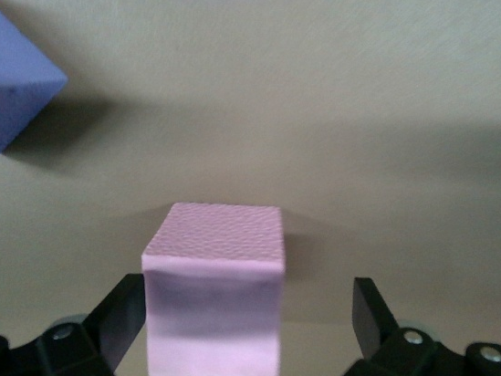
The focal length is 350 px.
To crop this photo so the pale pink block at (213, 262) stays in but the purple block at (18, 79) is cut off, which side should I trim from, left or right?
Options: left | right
left
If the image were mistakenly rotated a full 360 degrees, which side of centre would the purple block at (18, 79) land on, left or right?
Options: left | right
left
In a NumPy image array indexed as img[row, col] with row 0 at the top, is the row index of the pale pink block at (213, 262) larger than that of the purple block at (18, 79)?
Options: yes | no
yes
